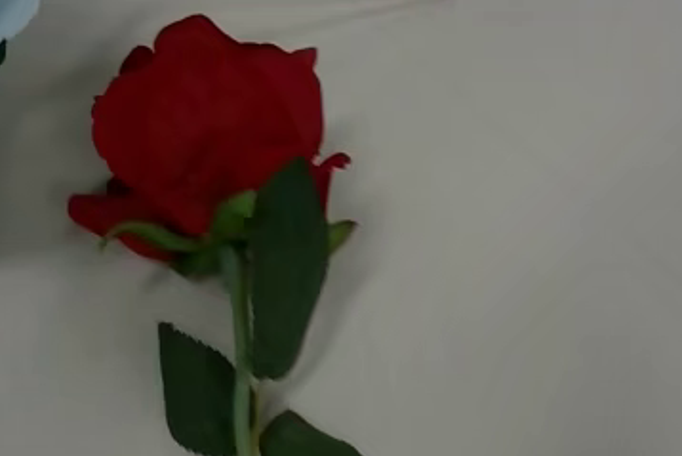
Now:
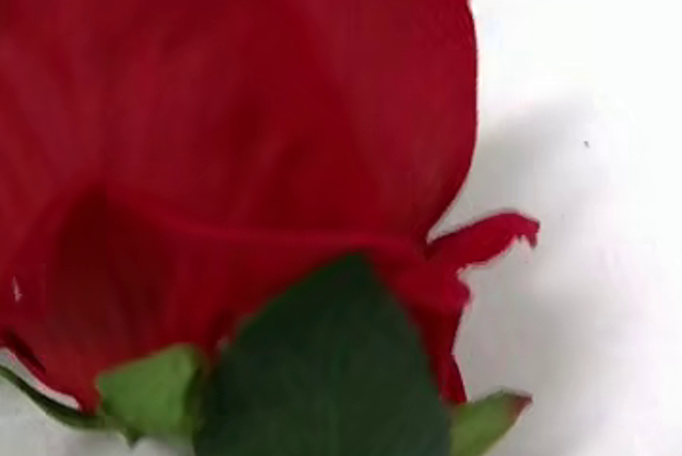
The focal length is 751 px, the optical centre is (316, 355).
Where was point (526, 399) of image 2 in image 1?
[354, 223]
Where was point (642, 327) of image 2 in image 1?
[398, 211]
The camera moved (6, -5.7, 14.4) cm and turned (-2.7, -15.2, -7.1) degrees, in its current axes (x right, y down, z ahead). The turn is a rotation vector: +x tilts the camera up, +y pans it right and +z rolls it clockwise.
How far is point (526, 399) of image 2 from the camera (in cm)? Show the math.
In image 1: (354, 223)
Lens distortion: small
Corrected for the turn = (354, 223) rotated by (2.7, 15.2, 7.1) degrees = (582, 197)
Shift in y = 197 - 399 = -202 px
Pixels from centre = 197 - 355 = -158 px
Depth = (focal length * move down - pixels from centre * move ahead) / shift = (751 * (-5.7) - (-158) * 14.4) / (-202) = (-4280.7 - (-2275.2)) / (-202) = -2005.5 / (-202) = 9.9 cm
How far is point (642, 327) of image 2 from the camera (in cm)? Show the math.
In image 1: (398, 211)
Lens distortion: small
Corrected for the turn = (398, 211) rotated by (2.7, 15.2, 7.1) degrees = (634, 187)
Shift in y = 187 - 327 = -140 px
Pixels from centre = 187 - 355 = -168 px
Depth = (focal length * move down - pixels from centre * move ahead) / shift = (751 * (-5.7) - (-168) * 14.4) / (-140) = (-4280.7 - (-2419.2)) / (-140) = -1861.5 / (-140) = 13.3 cm
